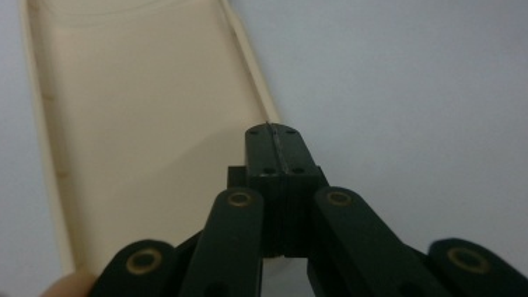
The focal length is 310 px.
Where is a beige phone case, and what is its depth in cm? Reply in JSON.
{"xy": [153, 95], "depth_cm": 10.8}
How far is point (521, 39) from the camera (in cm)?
14.1
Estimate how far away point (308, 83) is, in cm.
13.0
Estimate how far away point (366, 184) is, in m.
0.117
